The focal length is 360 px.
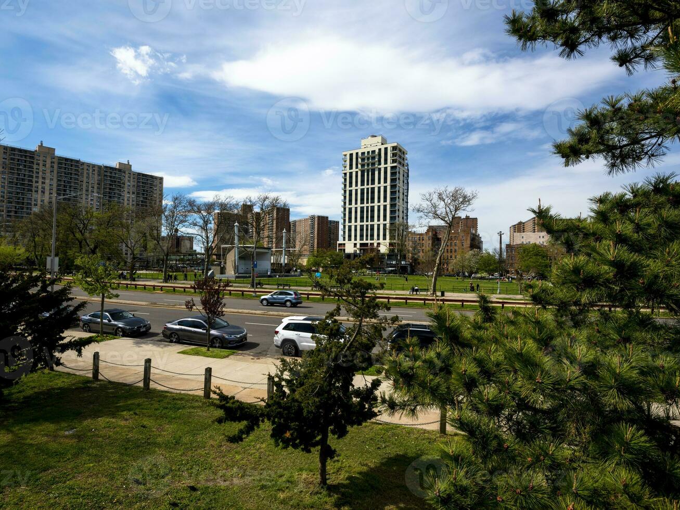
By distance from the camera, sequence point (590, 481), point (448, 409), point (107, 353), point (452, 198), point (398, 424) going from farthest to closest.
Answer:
point (452, 198) → point (107, 353) → point (398, 424) → point (448, 409) → point (590, 481)

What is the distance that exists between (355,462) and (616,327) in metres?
5.01

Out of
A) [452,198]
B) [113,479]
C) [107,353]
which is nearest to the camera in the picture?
[113,479]

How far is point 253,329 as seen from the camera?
19.9 metres

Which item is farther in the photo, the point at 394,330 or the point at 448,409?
the point at 394,330

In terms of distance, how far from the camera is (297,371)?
5.82 metres

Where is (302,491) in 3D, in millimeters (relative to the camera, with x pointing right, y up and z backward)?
(-615, -3806, -5691)

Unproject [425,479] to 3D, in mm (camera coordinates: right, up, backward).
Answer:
(674, -1778, -2854)

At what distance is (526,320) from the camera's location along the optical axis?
371 cm

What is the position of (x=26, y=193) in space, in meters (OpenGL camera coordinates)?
(-62.91, 12.22, -68.17)

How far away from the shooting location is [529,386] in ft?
8.72

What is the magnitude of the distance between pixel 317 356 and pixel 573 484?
366cm

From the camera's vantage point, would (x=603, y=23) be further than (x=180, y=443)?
No

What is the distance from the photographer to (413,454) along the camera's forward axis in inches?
277

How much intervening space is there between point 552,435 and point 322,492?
406 cm

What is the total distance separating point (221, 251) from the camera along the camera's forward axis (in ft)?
240

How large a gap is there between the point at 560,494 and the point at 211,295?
13.8m

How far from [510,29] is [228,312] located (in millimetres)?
23636

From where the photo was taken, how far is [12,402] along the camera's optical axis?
349 inches

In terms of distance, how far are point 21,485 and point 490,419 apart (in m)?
7.10

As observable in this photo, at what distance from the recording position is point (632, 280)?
2923 millimetres

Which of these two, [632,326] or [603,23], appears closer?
[632,326]

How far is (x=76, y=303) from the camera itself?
92.0 feet
